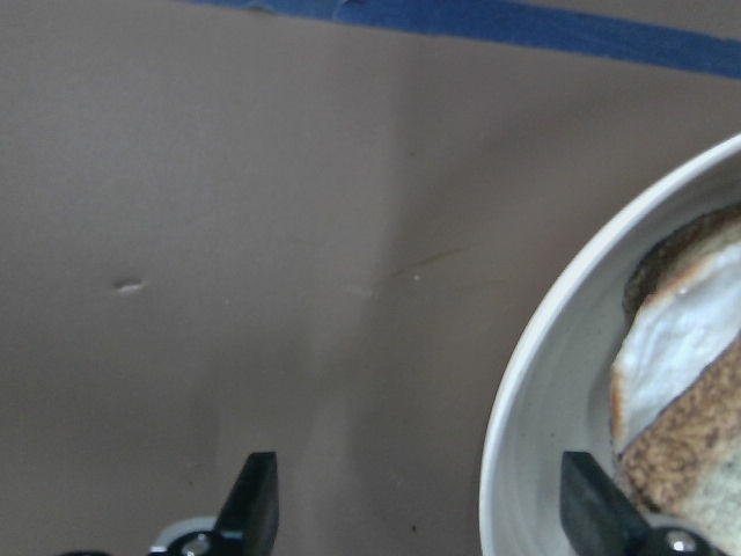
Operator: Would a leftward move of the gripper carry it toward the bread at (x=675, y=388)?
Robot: No
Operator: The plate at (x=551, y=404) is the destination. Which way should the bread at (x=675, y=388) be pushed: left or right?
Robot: left
